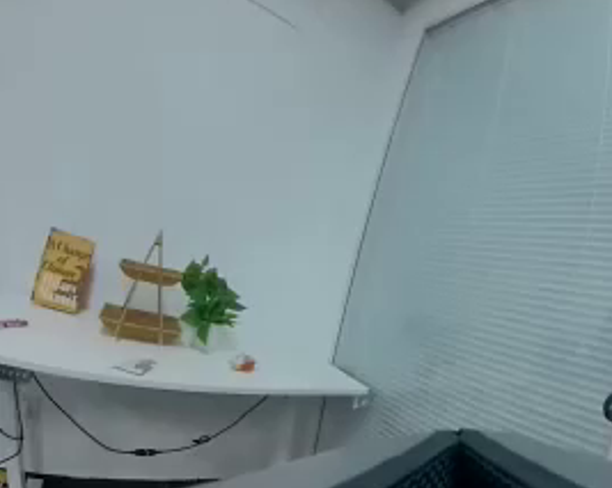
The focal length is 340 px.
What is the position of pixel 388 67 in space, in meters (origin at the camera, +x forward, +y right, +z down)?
(1.723, 0.376, -0.941)

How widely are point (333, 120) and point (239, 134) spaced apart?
457 mm

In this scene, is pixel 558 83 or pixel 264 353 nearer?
pixel 558 83

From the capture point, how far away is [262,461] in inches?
50.14

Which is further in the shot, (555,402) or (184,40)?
(184,40)

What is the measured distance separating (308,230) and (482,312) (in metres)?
0.977

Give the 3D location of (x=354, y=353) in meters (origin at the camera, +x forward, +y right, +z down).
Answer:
(1.294, 0.165, 0.418)

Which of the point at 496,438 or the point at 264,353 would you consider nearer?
the point at 496,438

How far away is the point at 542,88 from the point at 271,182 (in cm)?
114.1

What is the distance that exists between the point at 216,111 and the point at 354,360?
1144 mm

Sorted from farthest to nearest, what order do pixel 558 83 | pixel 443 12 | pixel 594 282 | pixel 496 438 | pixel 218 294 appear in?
pixel 443 12 > pixel 218 294 > pixel 558 83 > pixel 594 282 > pixel 496 438

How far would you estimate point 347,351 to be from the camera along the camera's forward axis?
1.336 meters

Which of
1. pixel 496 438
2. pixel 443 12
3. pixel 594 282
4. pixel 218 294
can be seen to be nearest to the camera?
pixel 496 438

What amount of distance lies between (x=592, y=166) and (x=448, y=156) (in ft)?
1.792

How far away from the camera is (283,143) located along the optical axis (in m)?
1.602

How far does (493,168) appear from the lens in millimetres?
940

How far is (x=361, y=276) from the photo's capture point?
1.386 metres

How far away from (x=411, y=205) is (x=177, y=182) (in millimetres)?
910

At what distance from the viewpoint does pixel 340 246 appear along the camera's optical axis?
1.570 m

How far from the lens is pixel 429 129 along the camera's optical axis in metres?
1.282

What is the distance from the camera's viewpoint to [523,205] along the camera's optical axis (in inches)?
31.88

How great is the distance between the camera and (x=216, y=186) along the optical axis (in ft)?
4.919

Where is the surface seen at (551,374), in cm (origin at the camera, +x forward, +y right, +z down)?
(61.0, 53.1, 30.5)
